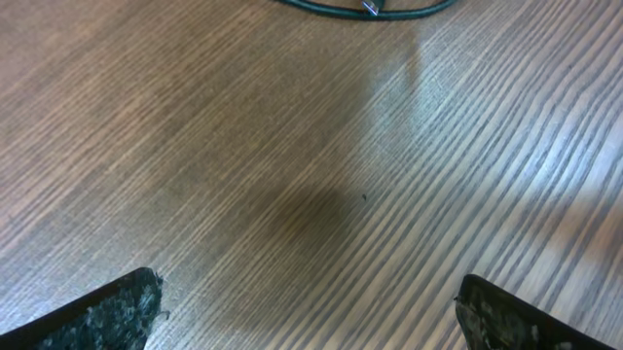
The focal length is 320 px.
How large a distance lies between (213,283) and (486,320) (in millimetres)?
125

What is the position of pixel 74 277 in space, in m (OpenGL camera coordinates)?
(-0.116, -0.050, -0.152)

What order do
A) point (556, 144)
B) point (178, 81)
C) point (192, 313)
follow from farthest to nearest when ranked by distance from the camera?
point (556, 144), point (178, 81), point (192, 313)

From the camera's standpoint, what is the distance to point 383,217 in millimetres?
180

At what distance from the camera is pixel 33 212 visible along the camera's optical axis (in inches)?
6.09

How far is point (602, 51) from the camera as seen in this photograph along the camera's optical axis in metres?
0.23

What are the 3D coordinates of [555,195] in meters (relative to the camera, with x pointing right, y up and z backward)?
(0.156, -0.013, -0.200)

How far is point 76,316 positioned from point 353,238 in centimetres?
13.3

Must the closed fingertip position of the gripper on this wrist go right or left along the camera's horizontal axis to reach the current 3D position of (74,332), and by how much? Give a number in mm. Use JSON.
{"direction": "left", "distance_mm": 46}

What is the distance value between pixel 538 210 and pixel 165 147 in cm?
22.6

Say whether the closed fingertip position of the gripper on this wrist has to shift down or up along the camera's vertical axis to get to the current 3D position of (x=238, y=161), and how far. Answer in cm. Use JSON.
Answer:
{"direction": "up", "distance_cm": 4.1}

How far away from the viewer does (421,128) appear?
0.638 ft

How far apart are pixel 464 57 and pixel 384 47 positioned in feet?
0.18

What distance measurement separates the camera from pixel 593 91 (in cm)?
22.0

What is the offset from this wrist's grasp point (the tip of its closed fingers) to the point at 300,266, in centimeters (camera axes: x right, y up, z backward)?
(-0.5, -1.5, -7.3)

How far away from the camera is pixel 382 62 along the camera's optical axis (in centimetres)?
20.0

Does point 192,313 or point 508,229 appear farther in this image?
point 508,229

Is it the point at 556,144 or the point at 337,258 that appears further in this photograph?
the point at 556,144

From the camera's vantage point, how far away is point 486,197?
192 mm

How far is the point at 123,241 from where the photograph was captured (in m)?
0.16

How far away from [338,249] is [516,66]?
17.6cm

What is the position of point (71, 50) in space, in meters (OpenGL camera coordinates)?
(-0.133, 0.070, -0.173)

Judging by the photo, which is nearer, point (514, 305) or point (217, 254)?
point (514, 305)

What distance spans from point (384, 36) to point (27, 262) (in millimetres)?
233

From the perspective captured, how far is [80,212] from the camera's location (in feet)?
0.52

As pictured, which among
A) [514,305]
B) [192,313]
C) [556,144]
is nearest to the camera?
[514,305]

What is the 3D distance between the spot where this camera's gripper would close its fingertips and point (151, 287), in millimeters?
46
